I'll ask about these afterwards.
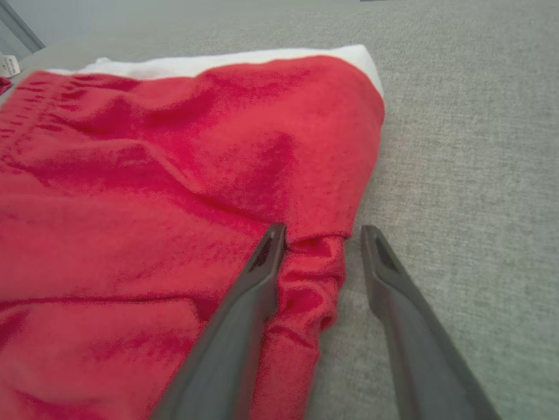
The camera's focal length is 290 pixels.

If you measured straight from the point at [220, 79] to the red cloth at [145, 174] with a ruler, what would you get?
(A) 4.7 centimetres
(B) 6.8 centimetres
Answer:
A
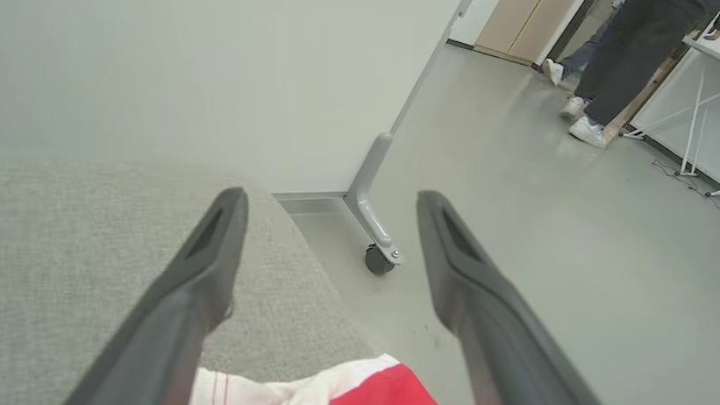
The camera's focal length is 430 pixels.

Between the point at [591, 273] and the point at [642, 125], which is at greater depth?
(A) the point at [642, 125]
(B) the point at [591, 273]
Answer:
A
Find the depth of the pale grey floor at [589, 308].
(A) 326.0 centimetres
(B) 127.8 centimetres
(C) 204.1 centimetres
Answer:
B
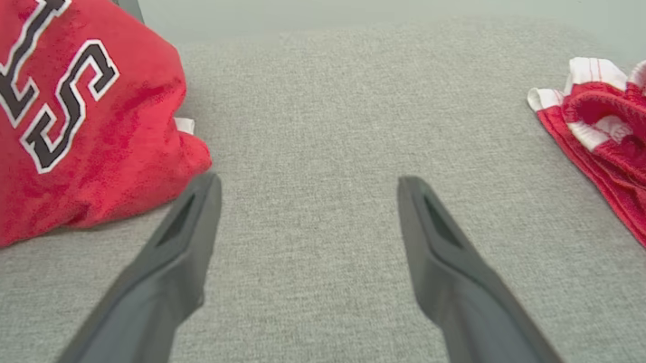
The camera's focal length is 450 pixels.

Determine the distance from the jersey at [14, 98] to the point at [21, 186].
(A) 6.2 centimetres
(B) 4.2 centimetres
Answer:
B
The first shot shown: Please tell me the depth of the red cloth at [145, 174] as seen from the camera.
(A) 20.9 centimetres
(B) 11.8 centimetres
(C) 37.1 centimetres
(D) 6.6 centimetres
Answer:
B
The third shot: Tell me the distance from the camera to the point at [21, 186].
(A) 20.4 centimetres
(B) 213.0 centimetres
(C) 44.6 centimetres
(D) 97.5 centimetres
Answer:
A
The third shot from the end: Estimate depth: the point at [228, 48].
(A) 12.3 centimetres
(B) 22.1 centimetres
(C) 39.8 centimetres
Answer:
B
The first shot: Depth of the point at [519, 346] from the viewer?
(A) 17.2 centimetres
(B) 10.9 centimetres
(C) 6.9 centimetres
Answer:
C
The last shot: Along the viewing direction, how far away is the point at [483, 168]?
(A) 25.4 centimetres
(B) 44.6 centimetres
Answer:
A
